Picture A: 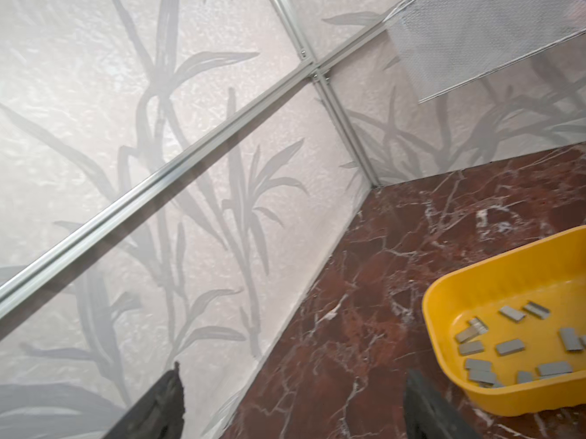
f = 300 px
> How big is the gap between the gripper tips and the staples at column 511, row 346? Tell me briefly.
That's about 38.9 cm.
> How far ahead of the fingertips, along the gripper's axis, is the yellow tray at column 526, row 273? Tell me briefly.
Something like 25.5 cm.
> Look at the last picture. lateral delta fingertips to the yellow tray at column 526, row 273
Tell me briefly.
Looks like 31.6 cm right.
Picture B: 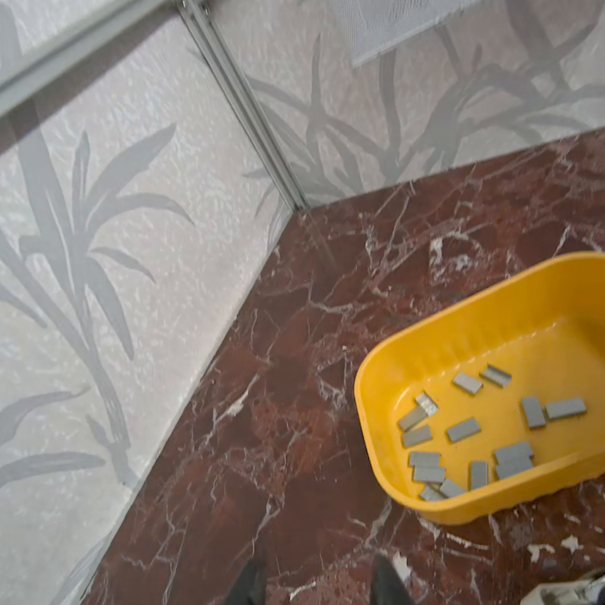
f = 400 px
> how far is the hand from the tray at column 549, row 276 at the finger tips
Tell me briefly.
Close to 35.1 cm.
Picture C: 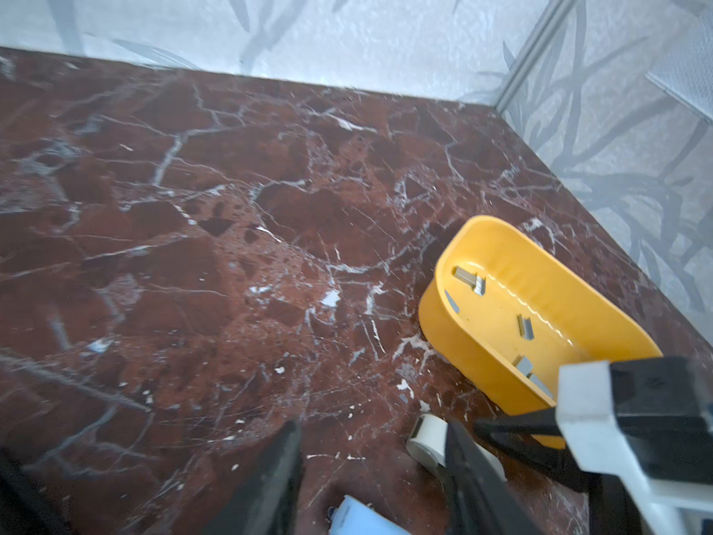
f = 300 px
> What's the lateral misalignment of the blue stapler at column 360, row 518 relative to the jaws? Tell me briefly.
0.6 cm left.
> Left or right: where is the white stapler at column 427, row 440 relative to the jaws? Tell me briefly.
Looks like right.
